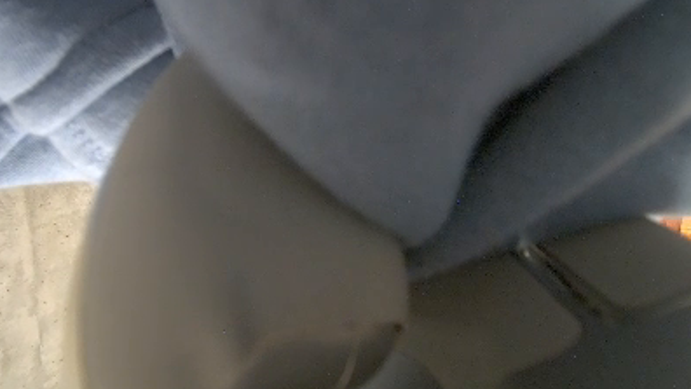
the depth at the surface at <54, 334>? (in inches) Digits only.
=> 35.9
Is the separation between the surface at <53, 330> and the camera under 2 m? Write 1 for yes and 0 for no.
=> 1
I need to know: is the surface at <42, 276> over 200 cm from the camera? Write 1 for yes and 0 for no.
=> 0
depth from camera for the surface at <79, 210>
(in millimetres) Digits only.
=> 924
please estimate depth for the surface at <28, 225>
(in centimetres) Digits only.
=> 80.8
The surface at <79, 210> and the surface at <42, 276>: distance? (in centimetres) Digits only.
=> 16.0
